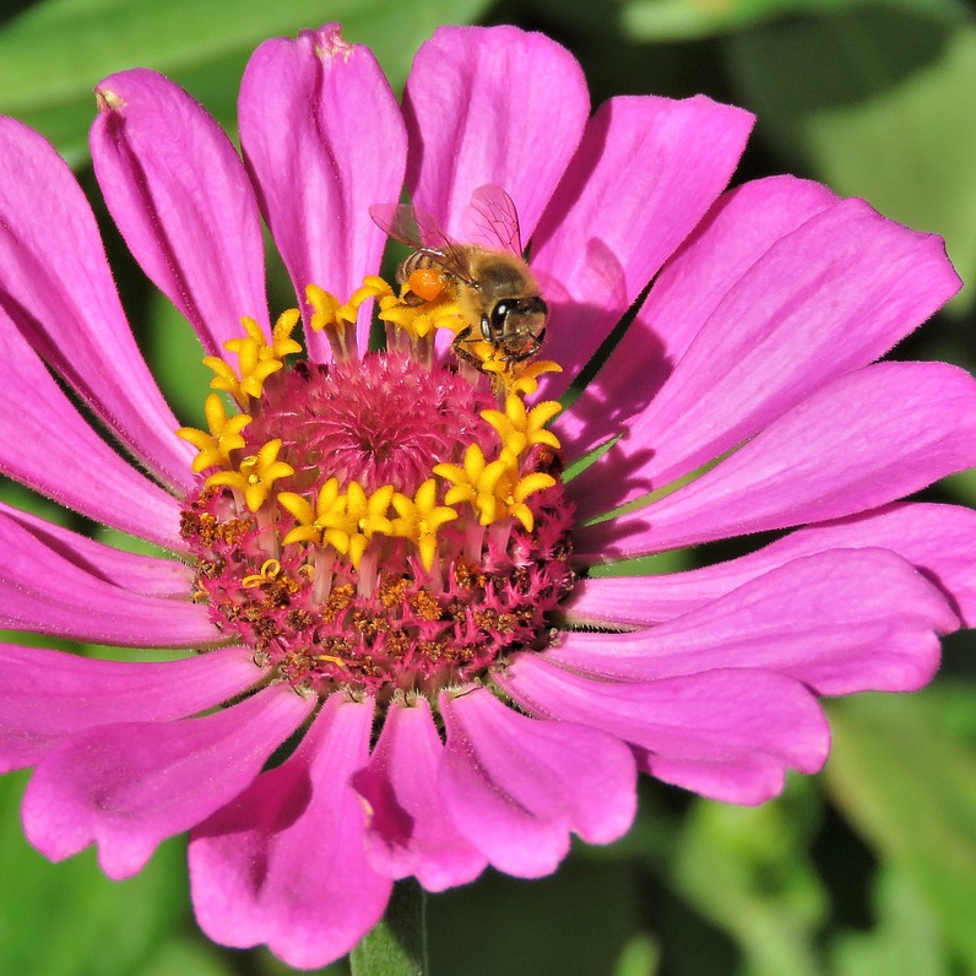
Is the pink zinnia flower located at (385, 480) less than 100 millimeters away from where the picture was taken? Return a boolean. false
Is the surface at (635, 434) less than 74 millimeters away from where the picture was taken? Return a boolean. false
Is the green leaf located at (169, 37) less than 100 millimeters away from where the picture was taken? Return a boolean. false
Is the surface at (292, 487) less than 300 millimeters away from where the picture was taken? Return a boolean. true
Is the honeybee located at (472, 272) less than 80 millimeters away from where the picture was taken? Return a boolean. false
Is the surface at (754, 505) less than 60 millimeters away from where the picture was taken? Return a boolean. false
